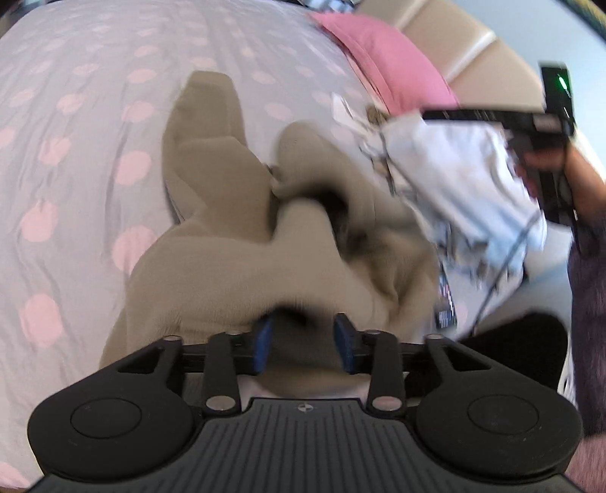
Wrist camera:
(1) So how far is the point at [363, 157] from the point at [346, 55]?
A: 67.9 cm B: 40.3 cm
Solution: A
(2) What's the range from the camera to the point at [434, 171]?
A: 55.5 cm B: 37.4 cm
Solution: A
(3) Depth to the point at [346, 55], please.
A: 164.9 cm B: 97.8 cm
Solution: B
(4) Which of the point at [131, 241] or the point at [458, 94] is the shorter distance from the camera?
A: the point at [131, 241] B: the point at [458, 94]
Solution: A
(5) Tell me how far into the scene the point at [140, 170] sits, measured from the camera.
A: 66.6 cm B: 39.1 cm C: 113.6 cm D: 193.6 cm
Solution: B
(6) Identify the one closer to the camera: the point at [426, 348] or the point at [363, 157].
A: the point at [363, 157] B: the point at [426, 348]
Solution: B
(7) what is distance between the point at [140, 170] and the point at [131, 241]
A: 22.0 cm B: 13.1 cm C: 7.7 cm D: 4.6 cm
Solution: B
